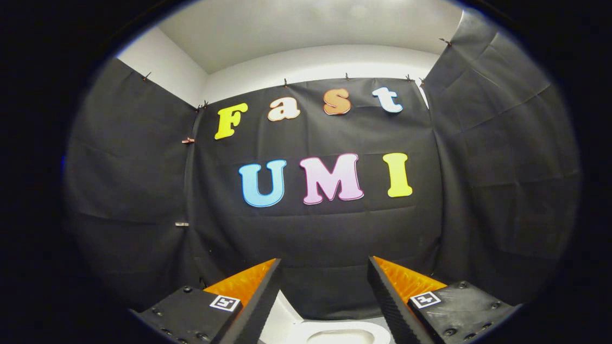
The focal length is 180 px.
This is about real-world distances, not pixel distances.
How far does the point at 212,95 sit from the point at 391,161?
2811mm

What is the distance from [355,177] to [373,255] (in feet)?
1.876

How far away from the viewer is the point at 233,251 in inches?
40.59

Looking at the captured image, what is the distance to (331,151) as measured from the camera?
1188mm

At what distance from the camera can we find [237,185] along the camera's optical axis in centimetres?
115.8

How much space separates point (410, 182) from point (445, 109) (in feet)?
2.714

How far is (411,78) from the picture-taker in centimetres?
160.9

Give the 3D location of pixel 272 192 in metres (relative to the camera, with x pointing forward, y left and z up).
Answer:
(1.102, 0.214, -0.148)

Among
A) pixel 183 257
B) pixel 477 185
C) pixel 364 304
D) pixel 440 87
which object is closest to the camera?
pixel 477 185

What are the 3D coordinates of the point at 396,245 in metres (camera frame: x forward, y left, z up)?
(0.899, -0.547, -0.513)

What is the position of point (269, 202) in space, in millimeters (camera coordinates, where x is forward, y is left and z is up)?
(1081, 230, -211)

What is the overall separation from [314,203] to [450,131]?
117.5cm

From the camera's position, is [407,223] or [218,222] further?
[218,222]

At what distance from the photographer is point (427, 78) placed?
128.2cm

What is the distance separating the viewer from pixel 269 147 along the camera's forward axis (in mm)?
1260

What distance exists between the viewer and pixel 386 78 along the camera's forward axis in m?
1.538

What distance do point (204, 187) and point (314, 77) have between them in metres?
1.747

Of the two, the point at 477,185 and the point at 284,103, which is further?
the point at 284,103

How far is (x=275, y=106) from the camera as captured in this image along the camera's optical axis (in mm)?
1479

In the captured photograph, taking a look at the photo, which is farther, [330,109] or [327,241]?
[330,109]

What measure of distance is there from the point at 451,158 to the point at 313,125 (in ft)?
3.561

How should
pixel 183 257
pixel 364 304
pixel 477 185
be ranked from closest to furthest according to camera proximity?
pixel 477 185
pixel 364 304
pixel 183 257

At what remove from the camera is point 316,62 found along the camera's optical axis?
2076 mm
